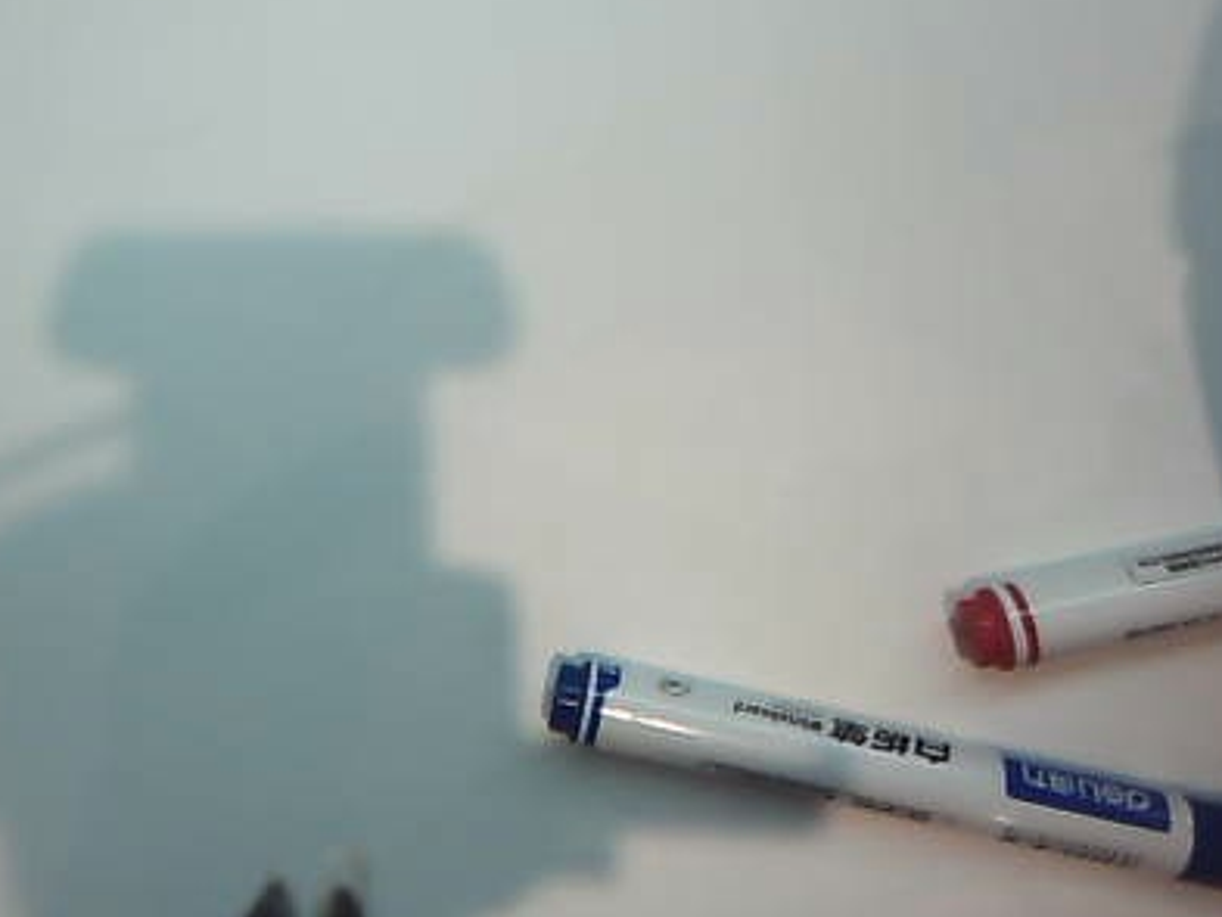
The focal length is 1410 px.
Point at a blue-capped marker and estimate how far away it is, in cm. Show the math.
Position in the image: (626, 707)
Endpoints: (950, 822), (969, 740)
Span in pixels = √((969 − 950)² + (822 − 740)²) = 84 px
Actual span ≈ 1.5 cm
Distance = focal length × actual span ÷ span in pixels = 1410 × 1.5 ÷ 84 = 25.2 cm
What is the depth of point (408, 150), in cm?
28.3
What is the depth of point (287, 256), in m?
0.282
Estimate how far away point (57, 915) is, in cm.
27.1
